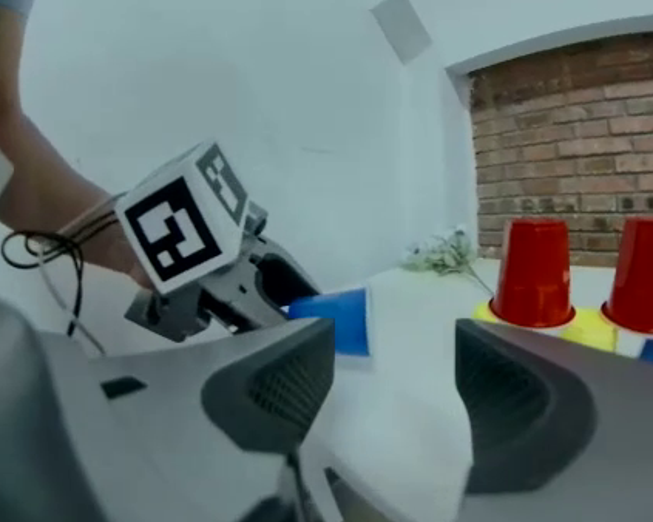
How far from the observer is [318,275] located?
1.931ft

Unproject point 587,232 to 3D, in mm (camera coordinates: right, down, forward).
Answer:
(760, -38, 419)

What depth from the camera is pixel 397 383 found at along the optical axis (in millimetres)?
218

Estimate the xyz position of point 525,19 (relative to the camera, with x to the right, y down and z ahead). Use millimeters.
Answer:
(537, -686, 271)

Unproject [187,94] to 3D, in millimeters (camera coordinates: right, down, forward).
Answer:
(-297, -302, 379)

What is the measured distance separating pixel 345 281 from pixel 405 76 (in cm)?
74.1

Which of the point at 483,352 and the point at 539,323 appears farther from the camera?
the point at 539,323

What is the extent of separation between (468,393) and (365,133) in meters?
0.670

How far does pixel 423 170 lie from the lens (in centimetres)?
66.4

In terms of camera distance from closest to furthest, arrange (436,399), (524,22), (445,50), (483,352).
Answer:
1. (483,352)
2. (436,399)
3. (524,22)
4. (445,50)

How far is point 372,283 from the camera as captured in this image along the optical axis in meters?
0.511

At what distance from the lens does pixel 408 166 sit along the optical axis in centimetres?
70.5

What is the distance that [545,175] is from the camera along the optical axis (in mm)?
485

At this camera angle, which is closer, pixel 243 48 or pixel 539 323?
pixel 539 323

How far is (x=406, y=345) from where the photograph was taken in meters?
0.277

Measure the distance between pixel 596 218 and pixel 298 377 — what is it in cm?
84.8

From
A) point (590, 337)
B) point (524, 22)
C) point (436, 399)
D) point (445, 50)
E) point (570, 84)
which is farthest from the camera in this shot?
point (445, 50)

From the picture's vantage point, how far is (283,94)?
46.9 centimetres

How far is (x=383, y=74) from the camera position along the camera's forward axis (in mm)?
599

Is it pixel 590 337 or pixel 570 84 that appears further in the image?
pixel 570 84

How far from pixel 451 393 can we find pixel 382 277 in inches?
14.43

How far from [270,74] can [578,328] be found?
2.202 ft

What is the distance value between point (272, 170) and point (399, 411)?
0.481 m
